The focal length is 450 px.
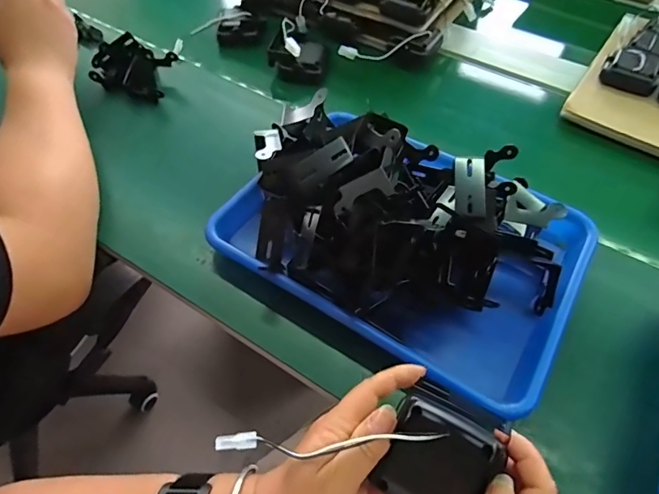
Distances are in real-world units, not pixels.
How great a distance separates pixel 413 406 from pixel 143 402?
95.8cm

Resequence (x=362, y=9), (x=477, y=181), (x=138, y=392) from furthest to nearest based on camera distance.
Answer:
1. (x=138, y=392)
2. (x=362, y=9)
3. (x=477, y=181)

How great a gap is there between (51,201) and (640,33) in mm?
813

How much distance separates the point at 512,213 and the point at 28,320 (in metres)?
0.43

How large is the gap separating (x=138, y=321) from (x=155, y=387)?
163 mm

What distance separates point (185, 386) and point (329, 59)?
2.669 ft

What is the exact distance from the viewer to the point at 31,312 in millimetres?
378

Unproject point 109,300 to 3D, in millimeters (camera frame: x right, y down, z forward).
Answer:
(-332, 80, 682)

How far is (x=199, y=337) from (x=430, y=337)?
774mm

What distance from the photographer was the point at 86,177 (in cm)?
46.6

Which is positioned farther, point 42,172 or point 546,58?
point 546,58

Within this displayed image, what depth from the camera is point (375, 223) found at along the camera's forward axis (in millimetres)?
374

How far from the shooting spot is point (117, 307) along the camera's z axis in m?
0.72

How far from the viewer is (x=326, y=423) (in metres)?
0.29

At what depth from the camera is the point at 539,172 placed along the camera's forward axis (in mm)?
641

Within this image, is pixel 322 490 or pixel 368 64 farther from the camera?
pixel 368 64

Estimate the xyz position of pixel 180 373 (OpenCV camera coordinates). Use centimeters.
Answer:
(-35.7, 30.3, 108.1)

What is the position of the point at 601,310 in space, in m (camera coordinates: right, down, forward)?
(0.332, 0.078, 0.553)

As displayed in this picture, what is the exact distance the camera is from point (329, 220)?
1.282ft

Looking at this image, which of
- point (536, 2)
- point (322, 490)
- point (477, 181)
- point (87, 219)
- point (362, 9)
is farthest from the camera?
point (536, 2)

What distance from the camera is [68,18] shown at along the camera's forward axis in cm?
52.7

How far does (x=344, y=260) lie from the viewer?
39.7 centimetres

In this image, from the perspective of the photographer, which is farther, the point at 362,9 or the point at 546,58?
the point at 546,58
